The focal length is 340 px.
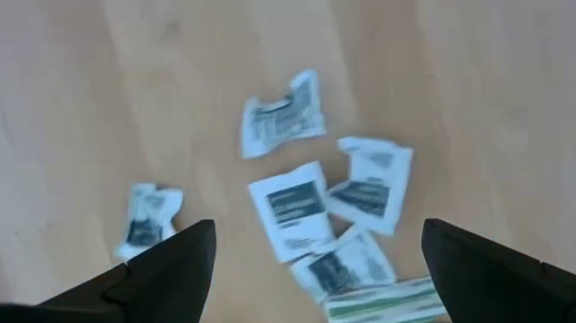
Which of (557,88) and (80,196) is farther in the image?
(80,196)

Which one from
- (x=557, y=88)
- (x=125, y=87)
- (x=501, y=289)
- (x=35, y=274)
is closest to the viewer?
(x=501, y=289)

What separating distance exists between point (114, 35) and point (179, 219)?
4.99 inches

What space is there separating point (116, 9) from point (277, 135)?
5.19 inches

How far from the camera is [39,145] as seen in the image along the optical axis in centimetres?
23.4

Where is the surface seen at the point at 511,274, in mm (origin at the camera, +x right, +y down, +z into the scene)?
(46, 23, 69)

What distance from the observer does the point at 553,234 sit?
0.654 ft

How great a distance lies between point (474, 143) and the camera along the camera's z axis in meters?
0.200

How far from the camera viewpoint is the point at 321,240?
213 mm

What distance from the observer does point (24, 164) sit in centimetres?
23.7

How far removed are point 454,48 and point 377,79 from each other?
0.046 m

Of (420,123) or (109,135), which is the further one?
(109,135)

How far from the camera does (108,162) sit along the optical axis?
229mm

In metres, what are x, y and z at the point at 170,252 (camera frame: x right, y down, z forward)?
(-0.028, 0.022, 0.080)

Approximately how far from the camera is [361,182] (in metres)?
0.207

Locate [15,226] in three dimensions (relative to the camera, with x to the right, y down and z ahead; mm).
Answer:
(-196, 47, 242)

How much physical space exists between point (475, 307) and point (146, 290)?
0.242 ft

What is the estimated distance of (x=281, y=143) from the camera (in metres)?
0.213

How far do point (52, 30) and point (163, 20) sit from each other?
0.256 ft

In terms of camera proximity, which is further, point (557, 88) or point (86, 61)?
point (86, 61)

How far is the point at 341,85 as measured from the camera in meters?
0.207

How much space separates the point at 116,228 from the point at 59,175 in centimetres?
5.4

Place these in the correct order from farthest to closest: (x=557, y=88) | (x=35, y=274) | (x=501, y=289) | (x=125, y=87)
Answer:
1. (x=35, y=274)
2. (x=125, y=87)
3. (x=557, y=88)
4. (x=501, y=289)
